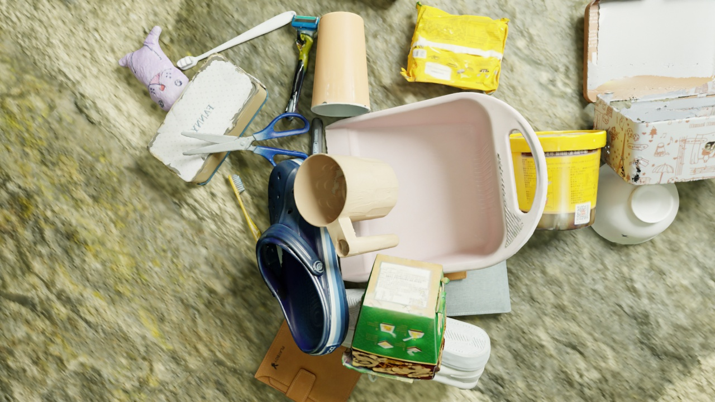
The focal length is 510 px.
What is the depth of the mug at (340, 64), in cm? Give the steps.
Endpoints: (341, 11), (340, 116)
Actual size: about 13.8 cm
Apparent size = sqrt((341 - 340)^2 + (116 - 11)^2) = 105 px
Depth = focal length * actual size / apparent size = 510 * 13.8 / 105 = 67.0 cm
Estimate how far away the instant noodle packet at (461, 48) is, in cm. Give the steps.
Endpoints: (411, 40), (502, 56)
Actual size: about 12.2 cm
Apparent size = sqrt((502 - 411)^2 + (56 - 40)^2) = 92 px
Depth = focal length * actual size / apparent size = 510 * 12.2 / 92 = 67.6 cm
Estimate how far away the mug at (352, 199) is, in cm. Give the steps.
Endpoints: (294, 198), (398, 198)
Actual size: about 12.3 cm
Apparent size = 398 - 294 = 104 px
Depth = focal length * actual size / apparent size = 510 * 12.3 / 104 = 60.3 cm
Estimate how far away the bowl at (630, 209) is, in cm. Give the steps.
Endpoints: (596, 205), (679, 205)
Actual size: about 10.6 cm
Apparent size = 679 - 596 = 83 px
Depth = focal length * actual size / apparent size = 510 * 10.6 / 83 = 65.1 cm
